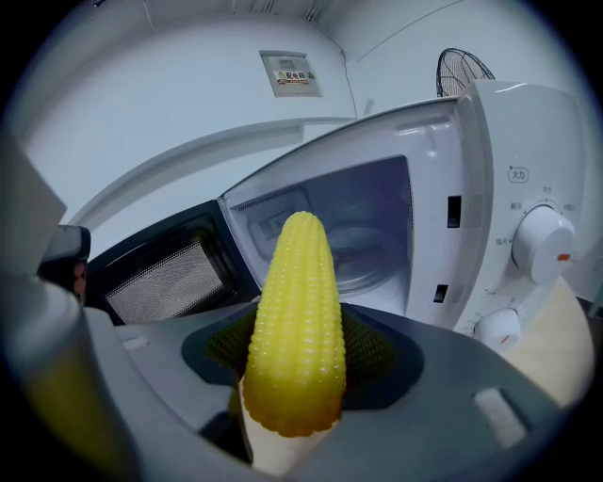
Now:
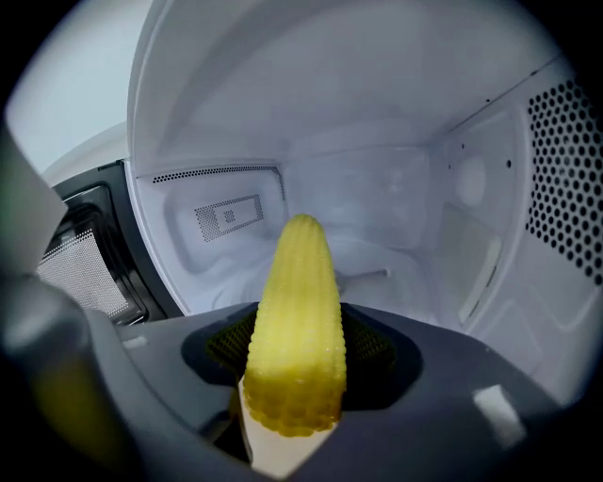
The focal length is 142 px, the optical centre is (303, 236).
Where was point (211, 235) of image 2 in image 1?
[269, 237]
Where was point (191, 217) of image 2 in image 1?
[257, 227]
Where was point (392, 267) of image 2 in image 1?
[384, 242]
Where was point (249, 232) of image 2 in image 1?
hidden
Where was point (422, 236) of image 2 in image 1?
[407, 219]
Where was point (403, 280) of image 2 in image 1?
[391, 247]
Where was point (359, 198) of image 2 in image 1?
[361, 199]
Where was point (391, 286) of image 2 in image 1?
[382, 252]
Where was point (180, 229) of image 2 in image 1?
[254, 235]
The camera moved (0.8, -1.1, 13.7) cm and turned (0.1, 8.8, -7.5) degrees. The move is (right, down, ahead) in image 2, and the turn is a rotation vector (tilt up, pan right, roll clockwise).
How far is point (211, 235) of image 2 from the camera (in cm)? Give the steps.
Same point in image 1: (269, 237)
Lens distortion: too large to triangulate
Depth by eye ≈ 20.7 cm
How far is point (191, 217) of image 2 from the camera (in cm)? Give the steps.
Same point in image 1: (257, 227)
Lens distortion: too large to triangulate
Depth by eye ≈ 17.5 cm
